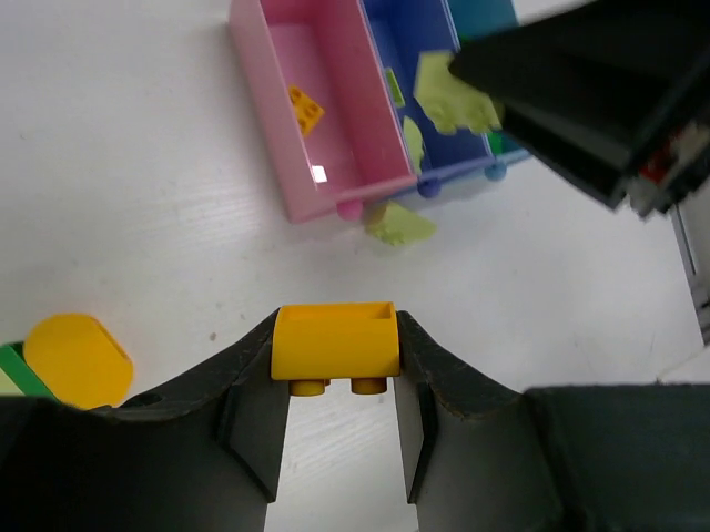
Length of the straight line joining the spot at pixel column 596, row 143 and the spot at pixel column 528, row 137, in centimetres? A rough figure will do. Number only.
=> 5
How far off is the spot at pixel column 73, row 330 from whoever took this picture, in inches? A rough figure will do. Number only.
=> 10
